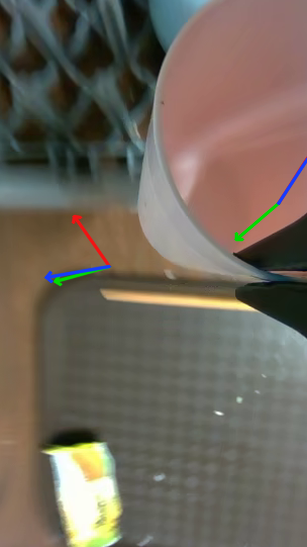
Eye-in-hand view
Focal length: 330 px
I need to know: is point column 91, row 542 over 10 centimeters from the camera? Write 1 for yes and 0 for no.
1
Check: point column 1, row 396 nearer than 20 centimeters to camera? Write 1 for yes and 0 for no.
0
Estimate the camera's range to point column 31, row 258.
roughly 30.7 centimeters
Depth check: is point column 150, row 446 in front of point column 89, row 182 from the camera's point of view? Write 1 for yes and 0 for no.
0
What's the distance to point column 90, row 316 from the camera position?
roughly 30.8 centimeters
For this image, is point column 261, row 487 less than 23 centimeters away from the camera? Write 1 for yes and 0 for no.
0
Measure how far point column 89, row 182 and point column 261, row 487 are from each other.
roughly 33.3 centimeters
